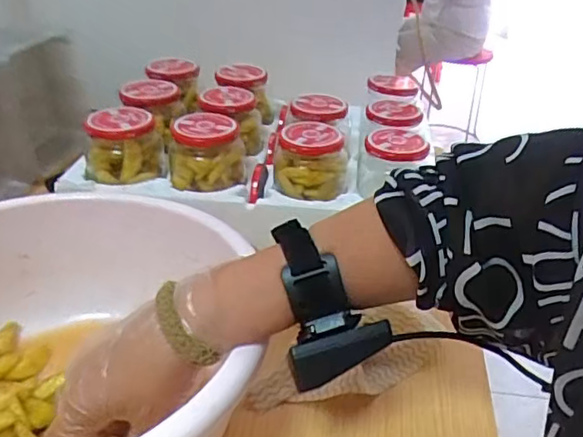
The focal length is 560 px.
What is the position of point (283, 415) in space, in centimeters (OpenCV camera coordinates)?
(-0.6, 16.0, 46.5)

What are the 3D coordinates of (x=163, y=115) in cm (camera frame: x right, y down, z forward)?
(-15.0, -12.3, 69.0)

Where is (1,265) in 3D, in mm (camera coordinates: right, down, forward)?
(-249, 40, 520)

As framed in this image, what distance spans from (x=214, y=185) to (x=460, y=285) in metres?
0.356

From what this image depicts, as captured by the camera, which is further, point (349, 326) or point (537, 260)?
point (349, 326)

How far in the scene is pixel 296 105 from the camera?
2.280 ft

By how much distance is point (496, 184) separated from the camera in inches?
12.88

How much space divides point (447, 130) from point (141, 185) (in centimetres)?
245.2

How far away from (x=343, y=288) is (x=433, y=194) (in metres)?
0.084

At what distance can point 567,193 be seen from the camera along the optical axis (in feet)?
0.948

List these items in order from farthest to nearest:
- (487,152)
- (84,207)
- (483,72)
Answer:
(483,72), (84,207), (487,152)

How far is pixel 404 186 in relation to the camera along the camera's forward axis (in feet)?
1.161

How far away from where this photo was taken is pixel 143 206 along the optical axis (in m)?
0.501

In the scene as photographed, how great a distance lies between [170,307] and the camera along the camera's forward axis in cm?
36.1

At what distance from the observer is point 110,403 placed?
0.371 metres

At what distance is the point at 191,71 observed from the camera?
0.769m

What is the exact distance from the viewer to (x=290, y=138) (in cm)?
60.9

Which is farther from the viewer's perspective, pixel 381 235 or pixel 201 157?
pixel 201 157

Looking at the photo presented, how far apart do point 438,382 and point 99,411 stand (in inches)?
10.94

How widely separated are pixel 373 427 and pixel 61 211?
0.317 m

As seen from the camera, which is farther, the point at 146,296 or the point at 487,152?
the point at 146,296

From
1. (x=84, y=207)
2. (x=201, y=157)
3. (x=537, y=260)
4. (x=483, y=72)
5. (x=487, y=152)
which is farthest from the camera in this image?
(x=483, y=72)

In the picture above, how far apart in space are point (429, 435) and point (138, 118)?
1.446ft
